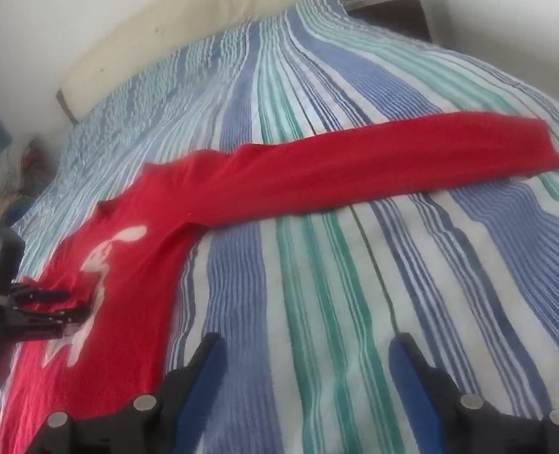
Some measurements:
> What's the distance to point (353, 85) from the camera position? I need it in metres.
0.395 metres
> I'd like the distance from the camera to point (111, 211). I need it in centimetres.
49.4 centimetres
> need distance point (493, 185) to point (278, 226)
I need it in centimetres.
17.2 centimetres
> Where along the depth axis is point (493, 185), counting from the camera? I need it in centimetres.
19.4 centimetres
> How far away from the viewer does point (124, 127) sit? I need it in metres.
1.273 metres
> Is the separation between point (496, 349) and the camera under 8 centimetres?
no
